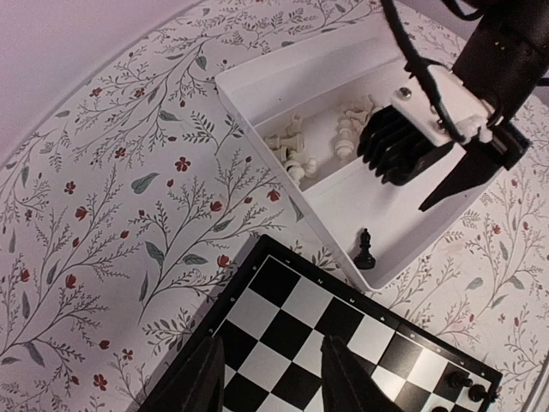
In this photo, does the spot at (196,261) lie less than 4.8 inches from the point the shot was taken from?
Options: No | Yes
No
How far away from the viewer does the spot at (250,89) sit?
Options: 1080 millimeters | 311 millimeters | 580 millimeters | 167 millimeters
311 millimeters
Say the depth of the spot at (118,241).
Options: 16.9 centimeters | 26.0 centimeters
26.0 centimeters
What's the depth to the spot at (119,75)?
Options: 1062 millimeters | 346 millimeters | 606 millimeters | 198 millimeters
346 millimeters
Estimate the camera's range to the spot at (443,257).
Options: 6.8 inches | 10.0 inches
10.0 inches
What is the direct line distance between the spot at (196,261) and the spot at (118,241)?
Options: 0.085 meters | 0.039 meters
0.085 meters
